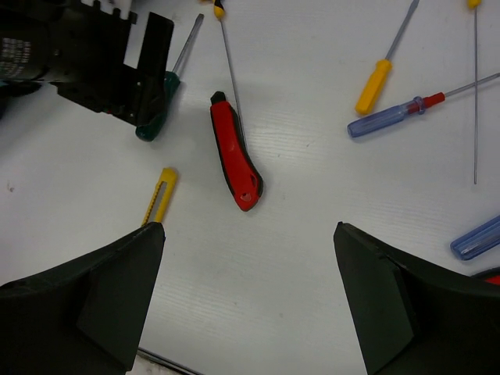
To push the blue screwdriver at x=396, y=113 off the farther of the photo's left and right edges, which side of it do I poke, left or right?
Right
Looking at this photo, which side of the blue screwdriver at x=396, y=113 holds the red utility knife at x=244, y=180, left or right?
Left
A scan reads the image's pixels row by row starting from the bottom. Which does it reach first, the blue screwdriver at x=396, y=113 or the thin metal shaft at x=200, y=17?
The blue screwdriver
